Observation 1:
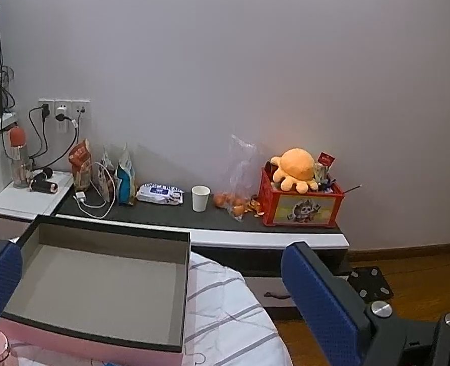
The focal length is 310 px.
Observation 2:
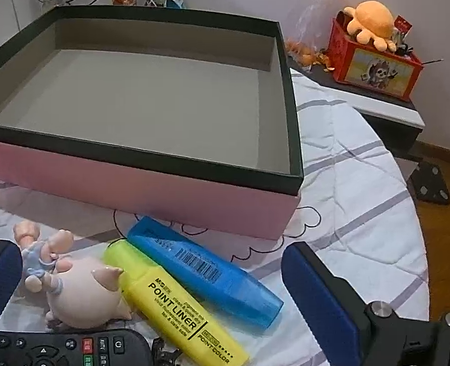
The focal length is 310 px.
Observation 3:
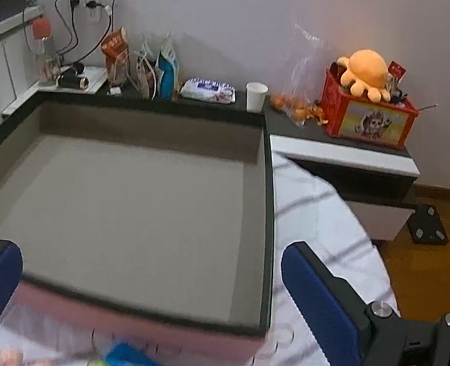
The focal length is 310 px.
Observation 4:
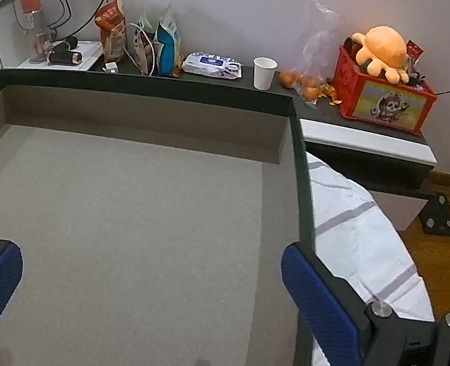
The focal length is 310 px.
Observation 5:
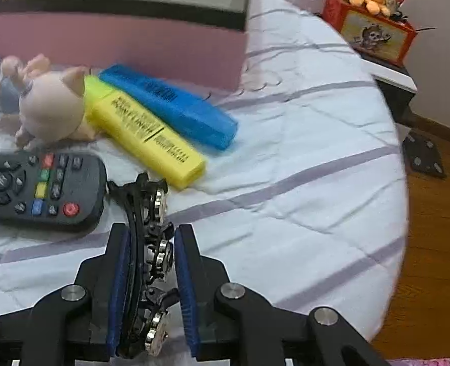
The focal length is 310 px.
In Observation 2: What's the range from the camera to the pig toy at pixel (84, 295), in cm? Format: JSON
{"estimate_cm": 13.1}
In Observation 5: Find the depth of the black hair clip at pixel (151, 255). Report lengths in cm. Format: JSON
{"estimate_cm": 12.1}
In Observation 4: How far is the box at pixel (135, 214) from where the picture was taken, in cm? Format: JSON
{"estimate_cm": 21.2}
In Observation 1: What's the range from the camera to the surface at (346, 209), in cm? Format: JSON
{"estimate_cm": 152.3}
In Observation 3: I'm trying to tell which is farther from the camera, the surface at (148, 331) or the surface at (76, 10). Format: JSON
{"estimate": "surface at (76, 10)"}
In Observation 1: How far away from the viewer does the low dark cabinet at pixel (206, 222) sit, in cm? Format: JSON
{"estimate_cm": 120.0}
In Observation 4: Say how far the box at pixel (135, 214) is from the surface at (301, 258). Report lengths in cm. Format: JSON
{"estimate_cm": 14.0}
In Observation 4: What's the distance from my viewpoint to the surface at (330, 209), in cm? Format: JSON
{"estimate_cm": 23.9}
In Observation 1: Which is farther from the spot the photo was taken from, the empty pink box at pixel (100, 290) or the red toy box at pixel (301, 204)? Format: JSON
{"estimate": "red toy box"}
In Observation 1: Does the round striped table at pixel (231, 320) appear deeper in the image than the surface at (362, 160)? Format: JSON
{"estimate": false}
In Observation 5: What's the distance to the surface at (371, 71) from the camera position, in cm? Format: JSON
{"estimate_cm": 89.9}
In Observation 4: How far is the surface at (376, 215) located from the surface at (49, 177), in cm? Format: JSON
{"estimate_cm": 27.2}
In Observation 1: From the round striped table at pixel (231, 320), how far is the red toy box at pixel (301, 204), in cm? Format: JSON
{"estimate_cm": 84.2}
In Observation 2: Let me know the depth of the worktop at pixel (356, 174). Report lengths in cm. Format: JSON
{"estimate_cm": 25.5}
